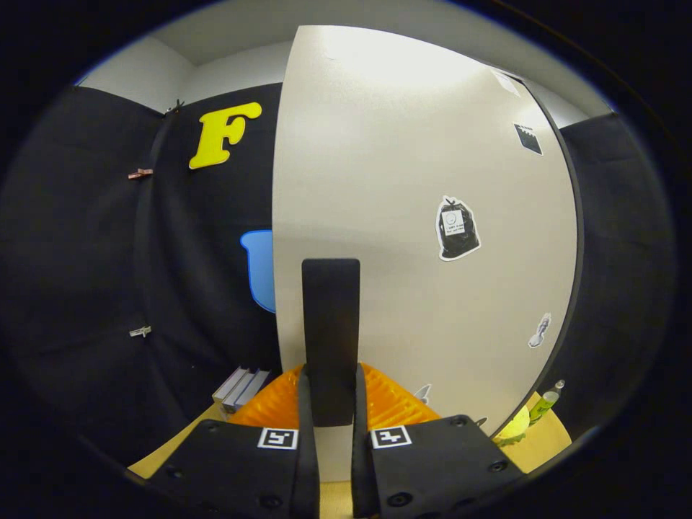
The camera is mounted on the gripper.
Question: Is the gap between the camera and the spot at column 171, row 303 smaller than 100 cm? Format: JSON
Answer: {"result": true}

Question: Could you check if the spot at column 167, row 283 is closer to the camera than 100 cm? Format: JSON
Answer: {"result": true}

Question: How far is the spot at column 267, row 151 from where the picture was taken in centimeters? Format: JSON
Answer: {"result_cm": 67.0}

Question: Taking 30 cm as the threshold, is the spot at column 176, row 187 beyond it from the camera? Format: JSON
Answer: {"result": true}

Question: depth from camera for the spot at column 175, row 223
(Unit: centimeters) Format: JSON
Answer: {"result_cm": 66.8}

